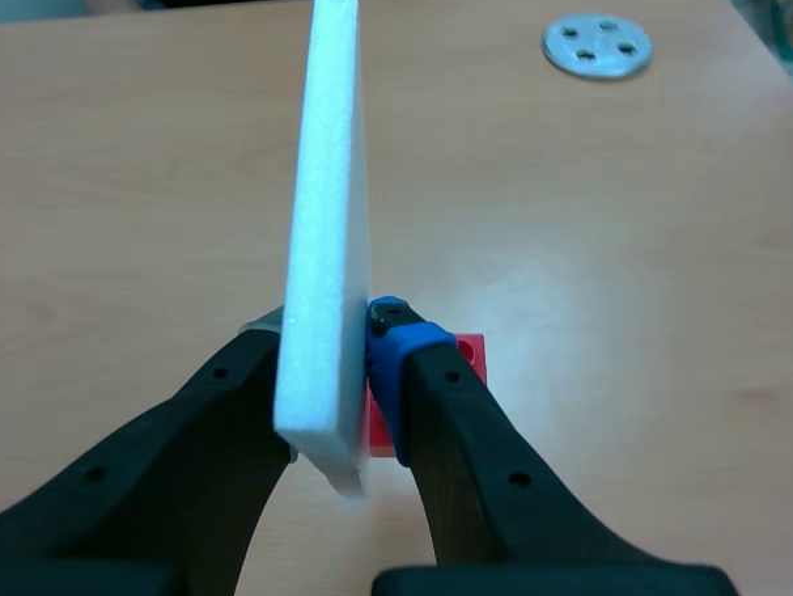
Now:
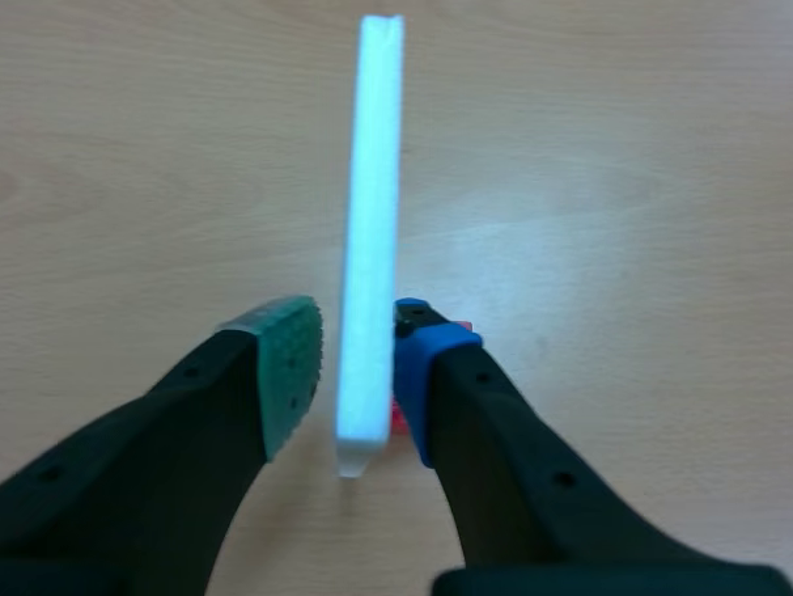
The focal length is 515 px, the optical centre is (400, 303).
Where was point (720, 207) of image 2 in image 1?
[570, 273]
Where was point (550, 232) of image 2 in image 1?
[441, 305]
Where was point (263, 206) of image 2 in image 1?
[232, 307]
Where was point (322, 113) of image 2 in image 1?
[273, 236]
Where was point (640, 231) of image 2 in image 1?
[509, 297]
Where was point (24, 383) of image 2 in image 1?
[61, 448]
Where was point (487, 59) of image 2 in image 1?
[393, 185]
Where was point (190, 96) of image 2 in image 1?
[178, 234]
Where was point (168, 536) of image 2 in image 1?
on the gripper
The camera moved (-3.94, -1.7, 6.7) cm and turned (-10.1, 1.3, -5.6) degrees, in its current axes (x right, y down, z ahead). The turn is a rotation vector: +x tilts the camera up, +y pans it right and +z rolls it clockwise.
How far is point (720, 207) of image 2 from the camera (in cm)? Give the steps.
Same point in image 1: (570, 273)
Lens distortion: small
Corrected for the turn = (570, 273) rotated by (10.1, -1.3, 5.6) degrees = (568, 197)
Shift in x = 568 - 720 = -152 px
Pixels from centre = 568 - 400 = 168 px
Depth = (focal length × move right - pixels from centre × move ahead) / shift = (515 × (-3.94) - 168 × 6.7) / (-152) = (-2029.1 - 1125.6) / (-152) = -3154.7 / (-152) = 20.8 cm
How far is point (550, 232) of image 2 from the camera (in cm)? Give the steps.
Same point in image 1: (441, 305)
Lens distortion: small
Corrected for the turn = (441, 305) rotated by (10.1, -1.3, 5.6) degrees = (434, 217)
Shift in x = 434 - 550 = -116 px
Pixels from centre = 434 - 400 = 34 px
Depth = (focal length × move right - pixels from centre × move ahead) / shift = (515 × (-3.94) - 34 × 6.7) / (-116) = (-2029.1 - 227.8) / (-116) = -2256.9 / (-116) = 19.5 cm
